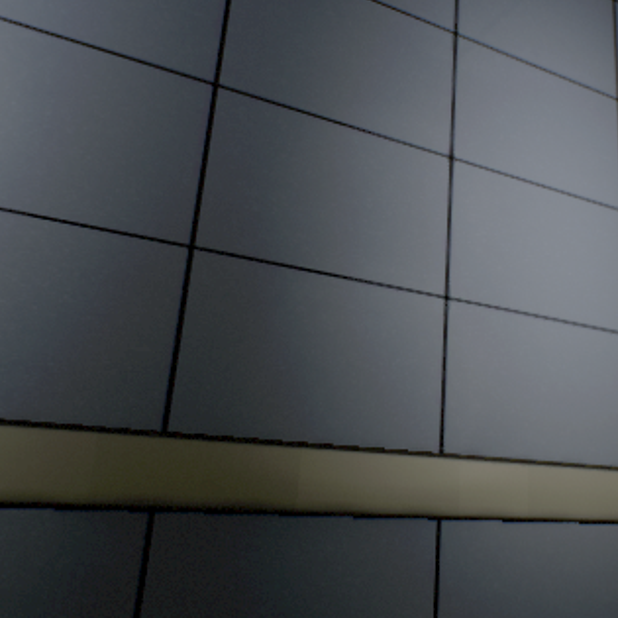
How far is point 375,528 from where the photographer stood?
1.77 m

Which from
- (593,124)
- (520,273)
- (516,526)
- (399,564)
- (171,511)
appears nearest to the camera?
(171,511)

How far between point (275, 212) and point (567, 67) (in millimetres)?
1434

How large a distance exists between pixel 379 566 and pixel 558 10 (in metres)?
2.17

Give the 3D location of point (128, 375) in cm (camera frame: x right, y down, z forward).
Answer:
(-43, 16, 158)

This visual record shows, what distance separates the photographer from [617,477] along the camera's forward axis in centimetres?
207

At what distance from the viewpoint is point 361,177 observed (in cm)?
192

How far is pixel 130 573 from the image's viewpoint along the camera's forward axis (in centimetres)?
152

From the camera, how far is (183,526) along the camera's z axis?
1580mm

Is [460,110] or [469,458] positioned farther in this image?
[460,110]

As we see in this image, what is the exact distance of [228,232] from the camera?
1.73m

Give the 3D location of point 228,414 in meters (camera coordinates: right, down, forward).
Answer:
(-0.20, 0.27, 1.66)

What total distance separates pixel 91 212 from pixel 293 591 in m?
1.09

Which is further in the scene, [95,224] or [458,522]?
[458,522]

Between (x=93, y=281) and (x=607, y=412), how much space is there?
1737mm

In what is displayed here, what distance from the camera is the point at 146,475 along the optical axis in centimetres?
151

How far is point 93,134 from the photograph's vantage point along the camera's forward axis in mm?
1629

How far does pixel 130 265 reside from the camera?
162cm

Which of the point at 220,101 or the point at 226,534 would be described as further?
the point at 220,101

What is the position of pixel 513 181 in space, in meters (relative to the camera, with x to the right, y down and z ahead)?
(0.73, -0.46, 2.16)

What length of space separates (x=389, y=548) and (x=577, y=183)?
1478 millimetres

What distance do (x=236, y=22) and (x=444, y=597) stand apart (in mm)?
1775

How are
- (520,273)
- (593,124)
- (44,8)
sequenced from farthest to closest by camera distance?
(593,124) > (520,273) > (44,8)
